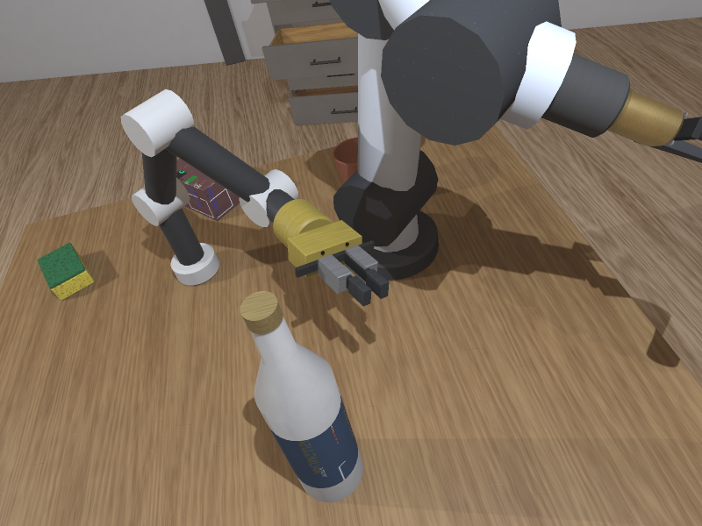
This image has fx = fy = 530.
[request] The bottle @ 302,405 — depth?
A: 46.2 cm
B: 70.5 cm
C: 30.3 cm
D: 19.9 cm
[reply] A
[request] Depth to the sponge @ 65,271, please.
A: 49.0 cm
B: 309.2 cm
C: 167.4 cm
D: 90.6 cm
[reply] D
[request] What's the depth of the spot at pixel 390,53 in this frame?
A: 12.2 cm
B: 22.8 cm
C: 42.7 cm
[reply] C
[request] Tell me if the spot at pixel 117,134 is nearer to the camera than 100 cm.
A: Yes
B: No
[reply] B
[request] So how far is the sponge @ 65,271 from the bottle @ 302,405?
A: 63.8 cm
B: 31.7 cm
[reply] A
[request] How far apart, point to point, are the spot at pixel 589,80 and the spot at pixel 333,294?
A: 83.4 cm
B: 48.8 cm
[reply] B
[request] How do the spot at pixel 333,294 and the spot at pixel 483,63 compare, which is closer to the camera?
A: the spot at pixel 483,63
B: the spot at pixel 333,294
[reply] A
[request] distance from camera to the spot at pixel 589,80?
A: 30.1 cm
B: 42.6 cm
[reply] B
